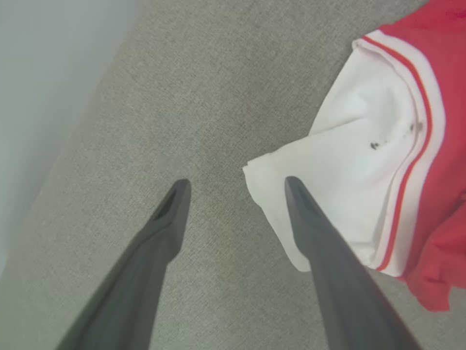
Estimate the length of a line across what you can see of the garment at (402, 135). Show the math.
Real size ≈ 16.8 cm
Opposite edges: (402, 19), (402, 278)
Apparent size = 278 − 19 = 259 px
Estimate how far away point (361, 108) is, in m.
0.149
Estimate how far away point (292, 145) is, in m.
0.165
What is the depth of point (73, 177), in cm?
23.0
